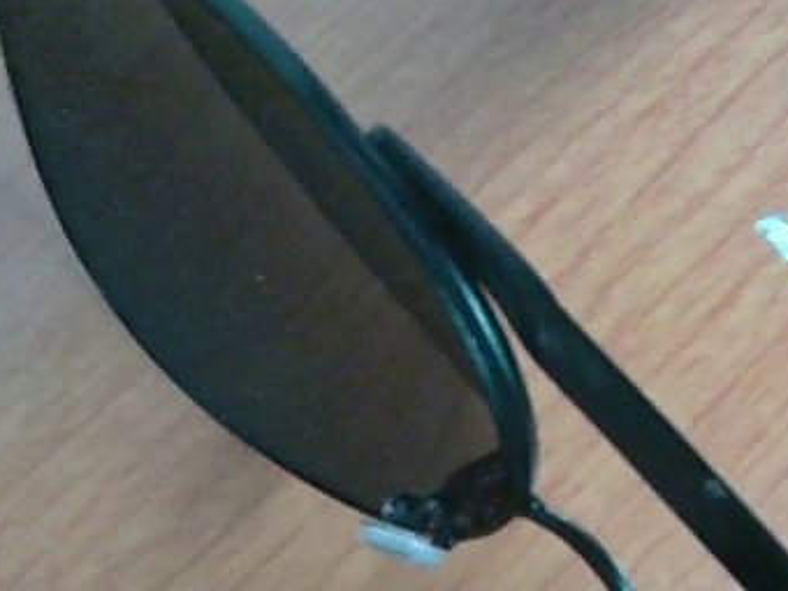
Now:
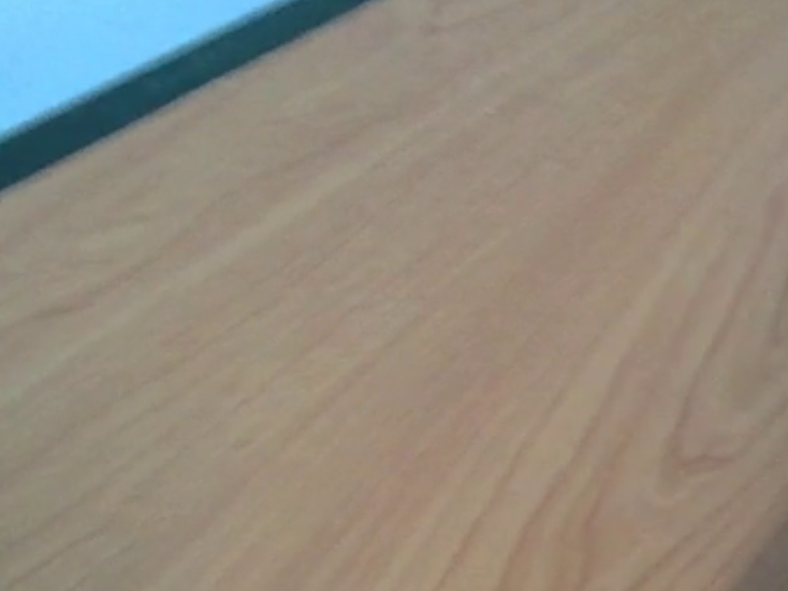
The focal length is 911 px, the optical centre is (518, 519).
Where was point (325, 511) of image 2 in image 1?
out of view
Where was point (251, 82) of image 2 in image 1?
out of view
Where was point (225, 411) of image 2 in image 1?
out of view
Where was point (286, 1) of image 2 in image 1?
out of view
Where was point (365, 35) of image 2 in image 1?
out of view
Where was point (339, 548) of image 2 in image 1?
out of view
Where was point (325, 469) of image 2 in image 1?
out of view
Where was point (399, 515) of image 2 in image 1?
out of view
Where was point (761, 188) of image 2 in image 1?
out of view
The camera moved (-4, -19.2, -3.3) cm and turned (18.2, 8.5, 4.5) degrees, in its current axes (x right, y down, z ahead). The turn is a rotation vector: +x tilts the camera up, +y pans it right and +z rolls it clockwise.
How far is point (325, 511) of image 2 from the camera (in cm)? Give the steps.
In image 1: out of view, so can't triangulate
Depth: about 23.2 cm
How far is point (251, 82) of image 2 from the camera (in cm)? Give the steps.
In image 1: out of view, so can't triangulate
Depth: about 29.7 cm
